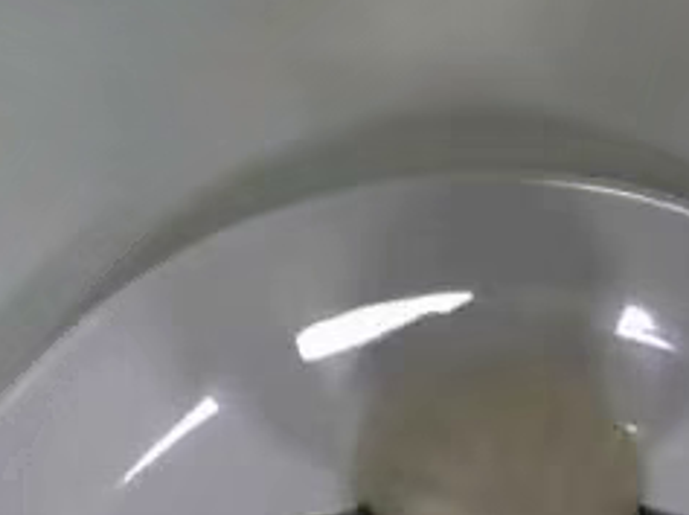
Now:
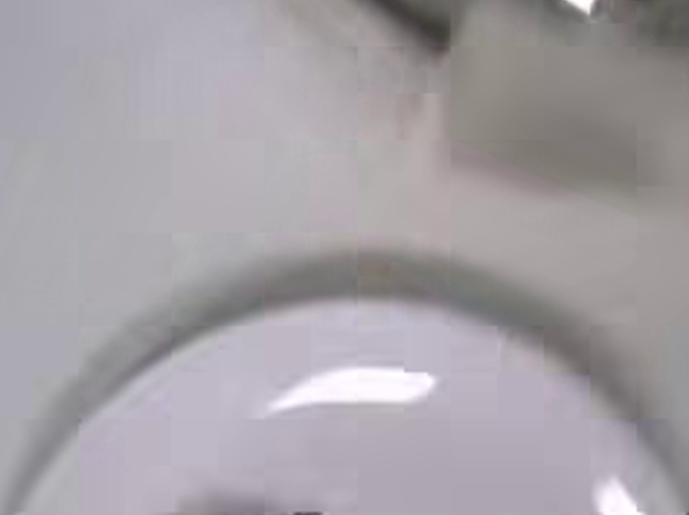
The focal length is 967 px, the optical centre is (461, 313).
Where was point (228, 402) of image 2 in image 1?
[185, 401]
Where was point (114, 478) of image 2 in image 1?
out of view
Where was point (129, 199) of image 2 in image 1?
out of view
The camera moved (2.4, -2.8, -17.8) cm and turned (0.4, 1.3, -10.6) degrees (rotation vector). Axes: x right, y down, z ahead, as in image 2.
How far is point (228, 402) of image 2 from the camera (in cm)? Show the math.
Match in image 1: (185, 401)
Lens distortion: small
With the camera's turn undone = (185, 401) rotated by (-0.4, -1.3, 10.6) degrees = (149, 354)
Disparity in x = 149 − 228 = -79 px
Pixels from centre = 149 − 461 = -312 px
Depth = (focal length × move right − pixels from centre × move ahead) / disparity = (967 × 2.4 − (-312) × (-17.8)) / (-79) = (2320.8 − 5553.6) / (-79) = -3232.8 / (-79) = 40.9 cm
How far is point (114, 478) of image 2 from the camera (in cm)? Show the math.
Match in image 1: out of view, so can't triangulate
Depth by eye ≈ 40.3 cm
